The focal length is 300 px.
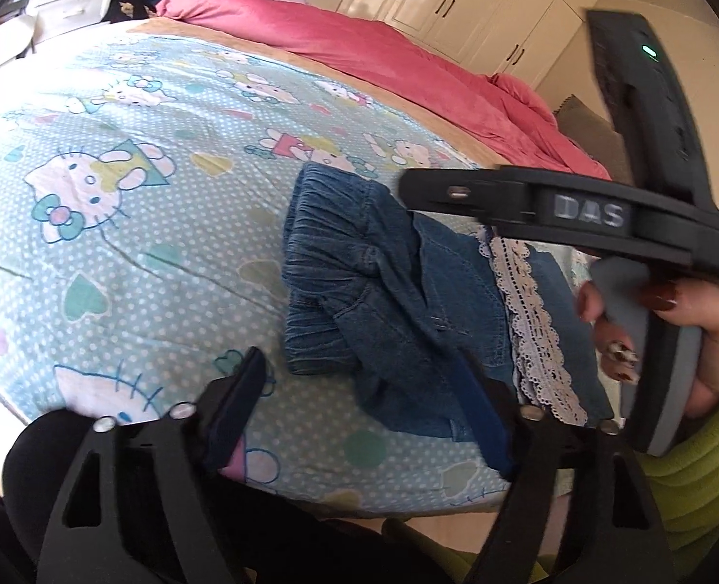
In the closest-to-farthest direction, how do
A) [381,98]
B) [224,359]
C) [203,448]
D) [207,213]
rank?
1. [203,448]
2. [224,359]
3. [207,213]
4. [381,98]

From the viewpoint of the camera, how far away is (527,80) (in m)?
1.961

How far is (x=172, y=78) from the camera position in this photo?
240 mm

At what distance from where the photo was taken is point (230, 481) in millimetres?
101

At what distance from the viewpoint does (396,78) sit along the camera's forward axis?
60.5 cm

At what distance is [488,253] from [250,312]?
208 mm

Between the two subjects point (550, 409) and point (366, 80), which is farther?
point (366, 80)

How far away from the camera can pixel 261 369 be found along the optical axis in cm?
10.5

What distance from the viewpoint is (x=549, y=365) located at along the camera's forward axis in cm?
19.7

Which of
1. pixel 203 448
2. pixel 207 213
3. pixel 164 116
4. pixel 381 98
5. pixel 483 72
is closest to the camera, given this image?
pixel 203 448

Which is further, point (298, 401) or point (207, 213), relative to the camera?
point (207, 213)

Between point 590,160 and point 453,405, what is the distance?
4.497 ft

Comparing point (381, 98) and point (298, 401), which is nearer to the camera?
point (298, 401)

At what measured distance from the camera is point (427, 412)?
0.139 meters

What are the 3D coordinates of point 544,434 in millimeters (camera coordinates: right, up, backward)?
(50, -39, -62)

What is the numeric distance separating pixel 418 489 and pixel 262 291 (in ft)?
0.461

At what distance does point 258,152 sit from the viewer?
0.224 m

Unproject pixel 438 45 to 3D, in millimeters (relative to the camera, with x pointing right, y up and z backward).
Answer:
(701, 2139, -1862)

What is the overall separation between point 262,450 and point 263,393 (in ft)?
0.087

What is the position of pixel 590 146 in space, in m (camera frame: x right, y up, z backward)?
(1.435, 0.872, -1.244)

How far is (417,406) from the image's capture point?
138 millimetres

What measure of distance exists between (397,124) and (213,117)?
30.8cm

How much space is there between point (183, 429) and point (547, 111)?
1.416 metres
